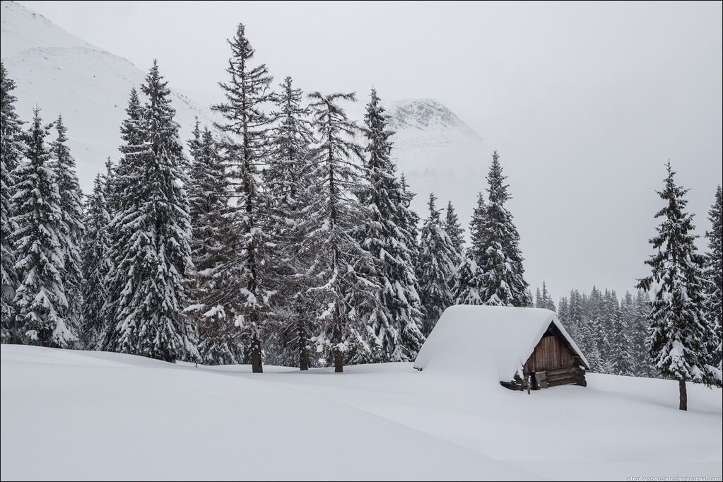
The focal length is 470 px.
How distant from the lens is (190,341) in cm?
2631

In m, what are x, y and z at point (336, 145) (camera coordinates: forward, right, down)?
(22.67, -1.22, -4.58)

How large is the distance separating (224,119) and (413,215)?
17.0 m

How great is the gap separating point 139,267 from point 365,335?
1237cm

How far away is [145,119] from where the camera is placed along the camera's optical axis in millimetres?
26234

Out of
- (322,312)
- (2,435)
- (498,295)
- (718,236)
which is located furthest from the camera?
(498,295)

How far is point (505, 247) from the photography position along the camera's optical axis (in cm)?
3431

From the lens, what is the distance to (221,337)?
21.8m

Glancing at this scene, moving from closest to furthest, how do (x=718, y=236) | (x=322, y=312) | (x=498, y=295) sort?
1. (x=322, y=312)
2. (x=718, y=236)
3. (x=498, y=295)

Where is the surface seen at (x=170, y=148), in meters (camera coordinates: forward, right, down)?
(26.44, -10.71, -5.18)

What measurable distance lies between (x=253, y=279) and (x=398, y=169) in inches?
619

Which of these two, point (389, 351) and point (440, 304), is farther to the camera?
point (440, 304)

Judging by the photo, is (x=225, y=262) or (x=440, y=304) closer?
(x=225, y=262)

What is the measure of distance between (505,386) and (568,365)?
5.58 m

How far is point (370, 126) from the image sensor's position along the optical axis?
93.9ft

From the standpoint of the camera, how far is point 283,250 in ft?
76.6

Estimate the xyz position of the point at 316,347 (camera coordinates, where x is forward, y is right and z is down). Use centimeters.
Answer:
(2178, -209, 492)

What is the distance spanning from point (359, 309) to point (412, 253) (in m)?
10.1

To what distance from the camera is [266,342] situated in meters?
24.8

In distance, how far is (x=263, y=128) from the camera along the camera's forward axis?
2281cm

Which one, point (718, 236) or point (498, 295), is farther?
point (498, 295)

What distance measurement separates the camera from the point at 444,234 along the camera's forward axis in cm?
3750

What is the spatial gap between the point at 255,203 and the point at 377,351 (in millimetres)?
9715
